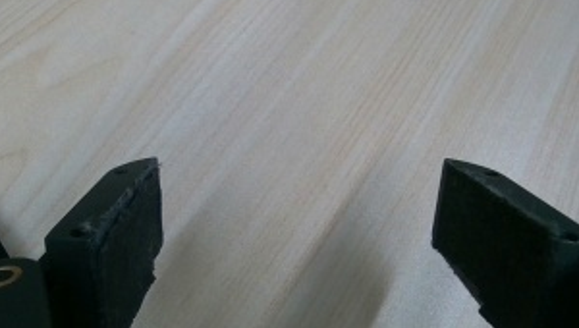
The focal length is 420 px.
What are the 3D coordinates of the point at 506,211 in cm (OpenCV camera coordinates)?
(3.9, 0.8, 7.7)

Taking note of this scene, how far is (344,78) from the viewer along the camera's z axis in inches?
5.79

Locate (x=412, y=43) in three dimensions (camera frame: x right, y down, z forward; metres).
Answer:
(0.045, -0.044, 0.157)

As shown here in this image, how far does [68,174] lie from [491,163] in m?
0.134

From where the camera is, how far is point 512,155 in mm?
144

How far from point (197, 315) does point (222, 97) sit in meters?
0.068

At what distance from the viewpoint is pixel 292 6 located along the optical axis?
0.156m

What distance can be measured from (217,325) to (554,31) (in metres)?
0.164

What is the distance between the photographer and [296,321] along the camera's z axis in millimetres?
116

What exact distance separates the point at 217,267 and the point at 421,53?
0.105 m

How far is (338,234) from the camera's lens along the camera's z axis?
126mm

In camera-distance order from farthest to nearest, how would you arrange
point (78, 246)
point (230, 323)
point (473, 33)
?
1. point (473, 33)
2. point (230, 323)
3. point (78, 246)

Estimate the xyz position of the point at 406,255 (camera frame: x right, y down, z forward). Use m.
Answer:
(0.034, 0.027, 0.127)

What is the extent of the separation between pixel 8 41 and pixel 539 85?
0.187 meters

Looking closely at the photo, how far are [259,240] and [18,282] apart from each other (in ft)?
0.231

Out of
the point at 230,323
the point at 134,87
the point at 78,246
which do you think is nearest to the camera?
the point at 78,246

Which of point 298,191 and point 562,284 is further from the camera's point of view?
point 298,191

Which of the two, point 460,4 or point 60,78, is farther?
point 460,4

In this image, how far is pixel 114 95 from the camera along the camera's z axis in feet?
0.435

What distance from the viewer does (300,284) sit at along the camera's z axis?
11.9cm

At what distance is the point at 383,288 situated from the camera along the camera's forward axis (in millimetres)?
122

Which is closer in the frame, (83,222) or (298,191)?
(83,222)

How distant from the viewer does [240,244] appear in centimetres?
12.1
